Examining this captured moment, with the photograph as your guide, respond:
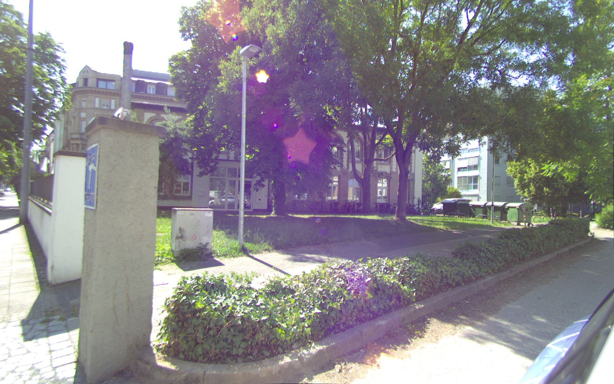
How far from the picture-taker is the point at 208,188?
77.8ft

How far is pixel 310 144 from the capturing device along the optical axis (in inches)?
593

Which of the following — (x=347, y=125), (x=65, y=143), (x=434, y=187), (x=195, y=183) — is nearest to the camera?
(x=347, y=125)

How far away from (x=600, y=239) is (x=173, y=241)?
16937 mm

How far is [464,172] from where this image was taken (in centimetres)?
5490

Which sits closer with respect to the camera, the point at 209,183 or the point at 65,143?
the point at 209,183

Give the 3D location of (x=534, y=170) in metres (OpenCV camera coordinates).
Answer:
(25.06, -1.86, 34.29)

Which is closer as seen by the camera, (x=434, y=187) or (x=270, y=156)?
(x=270, y=156)

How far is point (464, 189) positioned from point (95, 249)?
57.9m

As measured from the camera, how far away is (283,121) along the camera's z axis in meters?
11.3

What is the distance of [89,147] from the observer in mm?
38805

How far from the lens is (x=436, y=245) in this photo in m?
8.87

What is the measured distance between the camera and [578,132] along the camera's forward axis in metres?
9.98

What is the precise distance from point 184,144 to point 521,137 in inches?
731

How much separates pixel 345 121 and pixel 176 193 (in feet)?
67.9

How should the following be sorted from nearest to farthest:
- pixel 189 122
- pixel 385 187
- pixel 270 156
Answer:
pixel 270 156, pixel 189 122, pixel 385 187

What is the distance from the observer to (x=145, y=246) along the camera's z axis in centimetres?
700

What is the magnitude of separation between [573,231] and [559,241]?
8.14 ft

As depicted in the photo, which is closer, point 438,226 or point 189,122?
point 438,226

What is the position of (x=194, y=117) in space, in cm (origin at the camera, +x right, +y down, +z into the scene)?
(-639, -403, 1878)

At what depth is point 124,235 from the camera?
8.40 m

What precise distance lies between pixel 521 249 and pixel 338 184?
21691mm

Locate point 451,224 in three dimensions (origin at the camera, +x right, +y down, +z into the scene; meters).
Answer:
(7.46, 1.74, 15.99)
